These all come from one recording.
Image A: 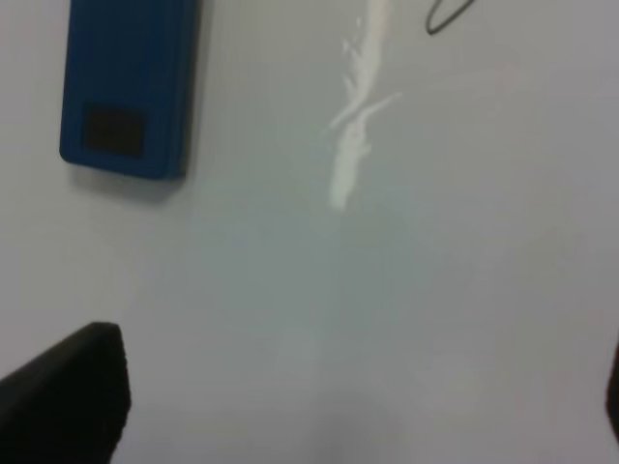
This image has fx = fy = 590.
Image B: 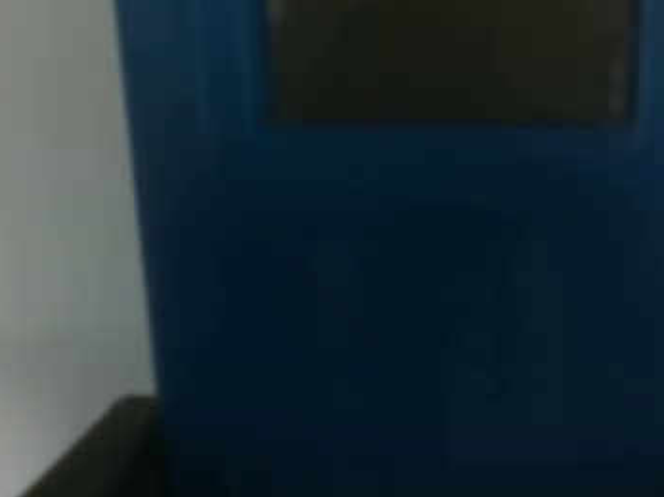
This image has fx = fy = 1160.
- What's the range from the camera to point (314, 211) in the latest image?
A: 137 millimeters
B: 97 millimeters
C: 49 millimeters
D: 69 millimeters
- B: 97 millimeters
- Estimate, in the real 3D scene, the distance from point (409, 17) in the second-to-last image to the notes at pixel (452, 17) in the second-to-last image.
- 17 millimeters
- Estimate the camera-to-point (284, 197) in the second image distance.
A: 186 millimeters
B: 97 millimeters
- B: 97 millimeters
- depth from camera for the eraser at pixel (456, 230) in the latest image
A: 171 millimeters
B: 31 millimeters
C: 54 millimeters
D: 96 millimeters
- D: 96 millimeters
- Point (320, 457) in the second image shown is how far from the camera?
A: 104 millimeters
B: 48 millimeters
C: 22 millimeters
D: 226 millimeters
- A: 104 millimeters
